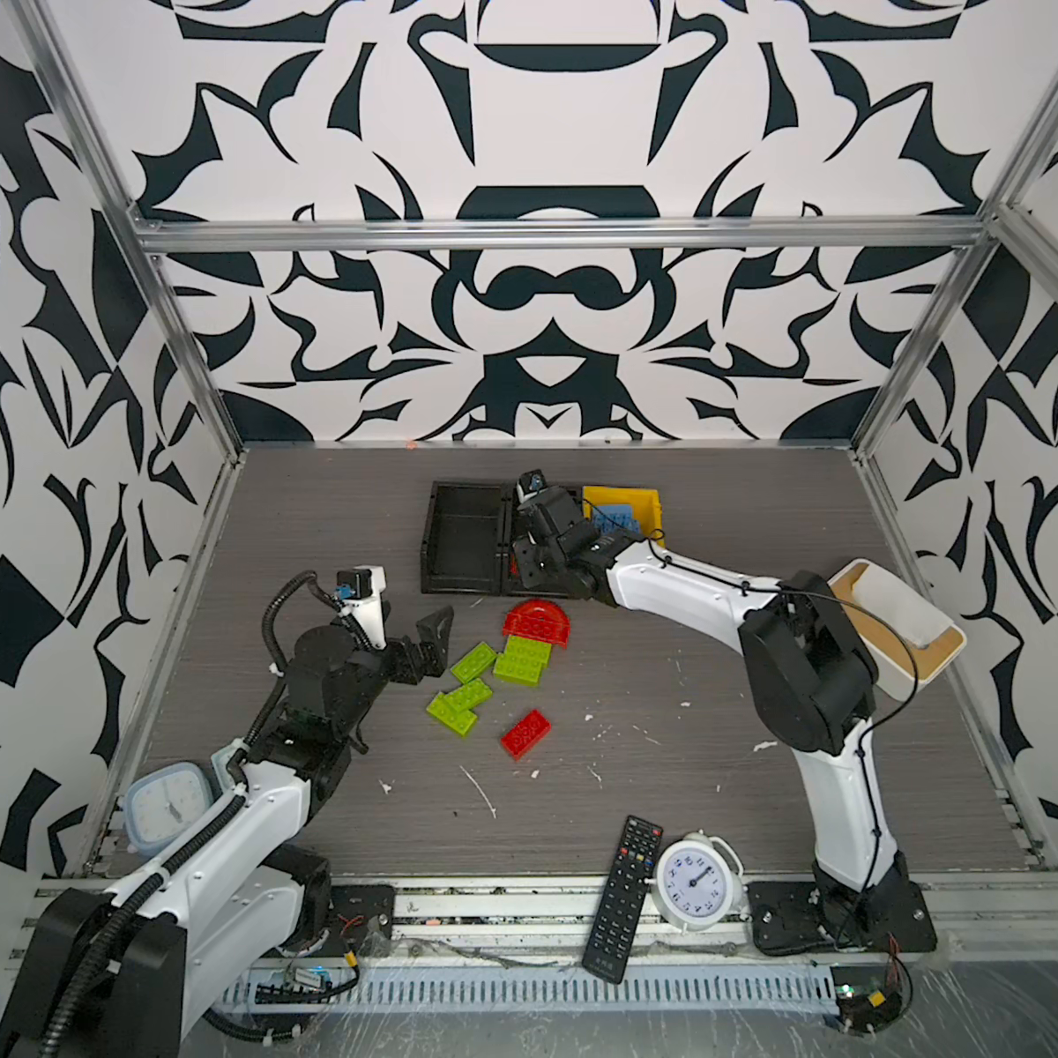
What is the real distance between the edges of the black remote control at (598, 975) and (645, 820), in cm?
17.1
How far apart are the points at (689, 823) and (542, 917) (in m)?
0.209
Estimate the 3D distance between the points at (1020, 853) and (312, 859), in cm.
84.8
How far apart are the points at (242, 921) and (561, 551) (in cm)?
45.8
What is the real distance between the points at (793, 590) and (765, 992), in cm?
47.3
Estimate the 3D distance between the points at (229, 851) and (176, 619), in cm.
64.9
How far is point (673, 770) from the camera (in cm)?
86.8
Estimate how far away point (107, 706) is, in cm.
91.7
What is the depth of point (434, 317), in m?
1.087
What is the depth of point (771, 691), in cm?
55.7
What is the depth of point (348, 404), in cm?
121.2
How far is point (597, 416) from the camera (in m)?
1.253
